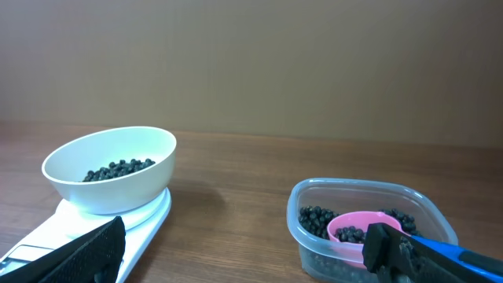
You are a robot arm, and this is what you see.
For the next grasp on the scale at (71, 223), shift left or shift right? left
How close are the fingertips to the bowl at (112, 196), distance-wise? 25.7 centimetres
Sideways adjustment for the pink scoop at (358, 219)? right 13.0 centimetres
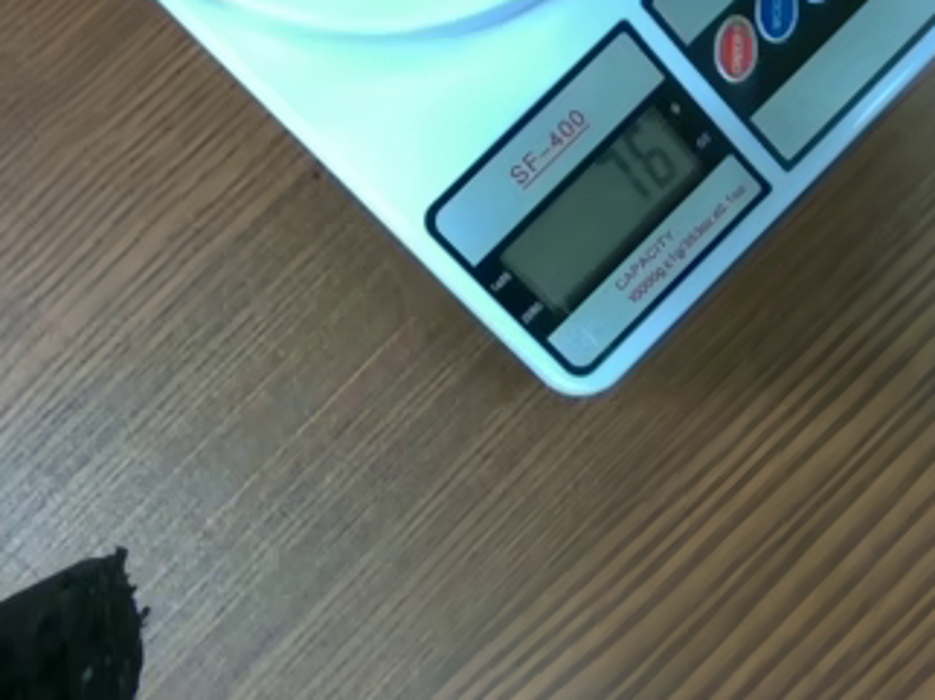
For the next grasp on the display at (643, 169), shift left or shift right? right
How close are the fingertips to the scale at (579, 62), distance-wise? 15.2 centimetres
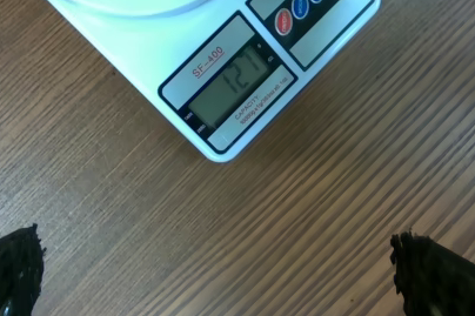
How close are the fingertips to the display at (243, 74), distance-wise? 14.5 centimetres
